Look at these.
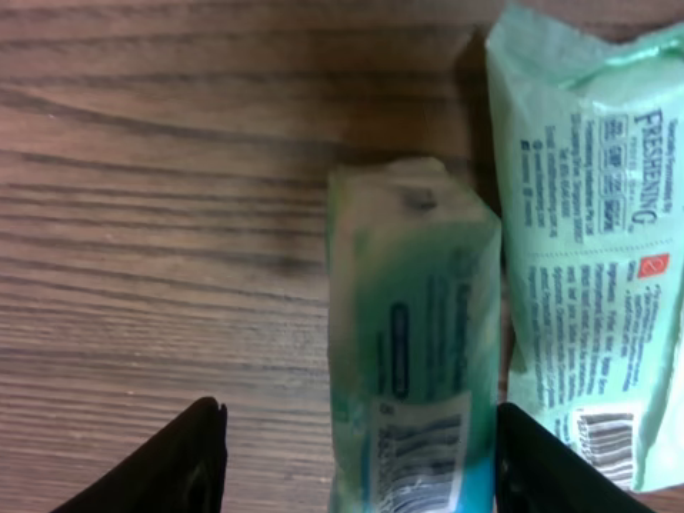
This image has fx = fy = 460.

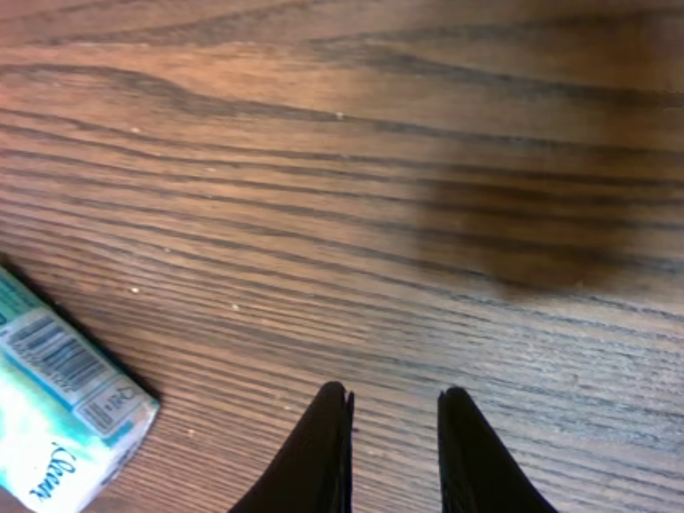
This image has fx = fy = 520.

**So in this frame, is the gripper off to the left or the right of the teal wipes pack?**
right

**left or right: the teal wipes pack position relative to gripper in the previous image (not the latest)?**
right

